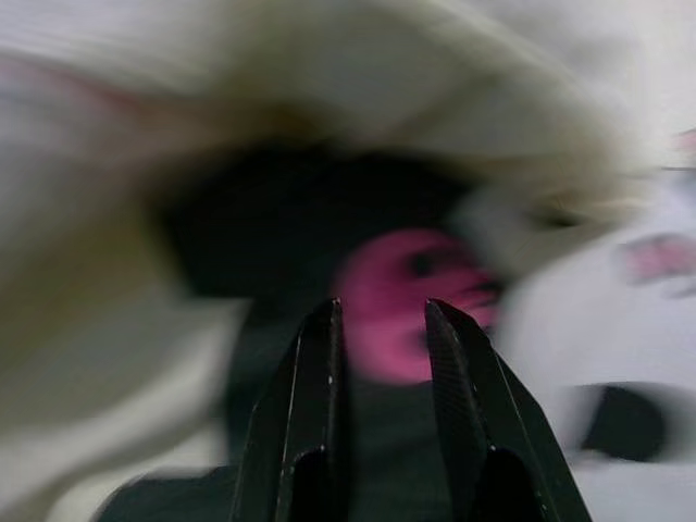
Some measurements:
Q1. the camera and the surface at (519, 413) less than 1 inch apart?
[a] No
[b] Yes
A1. a

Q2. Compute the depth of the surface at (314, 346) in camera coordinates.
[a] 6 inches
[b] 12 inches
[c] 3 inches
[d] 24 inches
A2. c

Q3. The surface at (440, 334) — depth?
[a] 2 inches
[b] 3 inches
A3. b

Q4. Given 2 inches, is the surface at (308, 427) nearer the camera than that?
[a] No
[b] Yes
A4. a

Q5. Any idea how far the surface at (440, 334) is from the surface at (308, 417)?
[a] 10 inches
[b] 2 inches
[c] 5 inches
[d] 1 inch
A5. d

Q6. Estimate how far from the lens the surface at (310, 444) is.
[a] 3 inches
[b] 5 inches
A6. a

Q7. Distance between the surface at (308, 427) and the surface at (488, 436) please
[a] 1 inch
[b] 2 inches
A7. a

